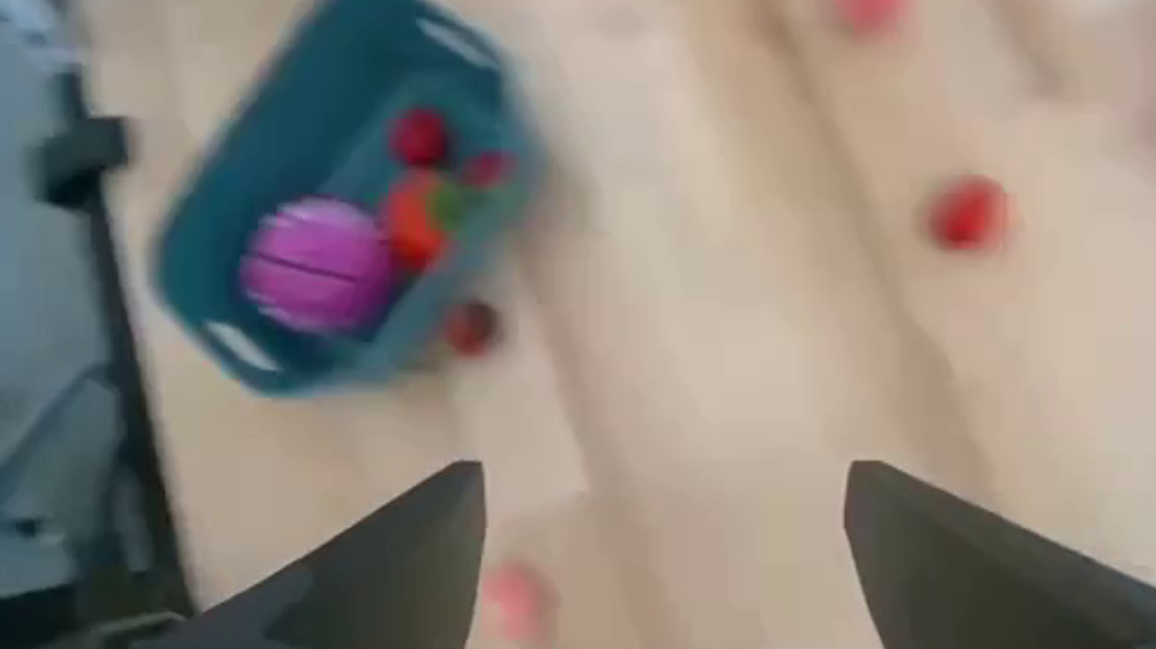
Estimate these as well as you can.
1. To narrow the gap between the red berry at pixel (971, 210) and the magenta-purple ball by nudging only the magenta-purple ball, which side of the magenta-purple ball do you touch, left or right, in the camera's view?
Left.
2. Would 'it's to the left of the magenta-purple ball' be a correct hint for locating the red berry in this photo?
No.
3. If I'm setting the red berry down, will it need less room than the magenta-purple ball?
Yes.
